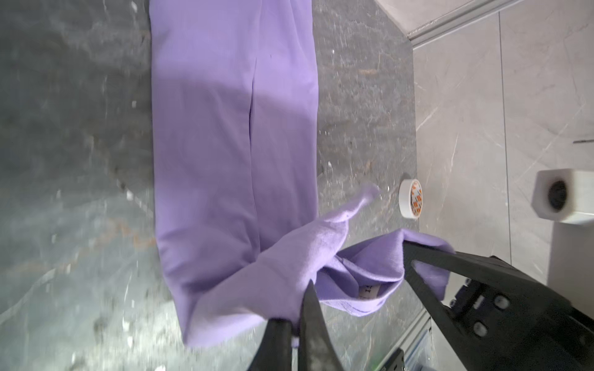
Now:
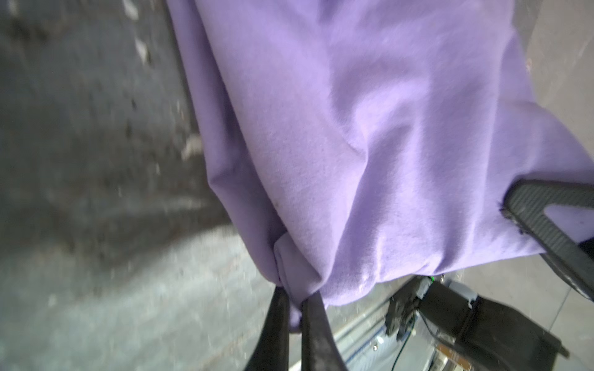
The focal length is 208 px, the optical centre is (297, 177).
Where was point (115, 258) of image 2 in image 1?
out of view
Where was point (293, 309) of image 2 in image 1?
on the gripper
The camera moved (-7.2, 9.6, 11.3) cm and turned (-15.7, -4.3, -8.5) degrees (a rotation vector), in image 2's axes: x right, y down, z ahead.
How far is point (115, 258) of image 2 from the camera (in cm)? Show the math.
In image 1: out of view, so can't triangulate
Depth by eye: about 9.1 cm
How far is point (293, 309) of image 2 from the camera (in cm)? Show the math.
In image 1: it moves with the camera, so can't triangulate
Depth by eye: about 7.6 cm
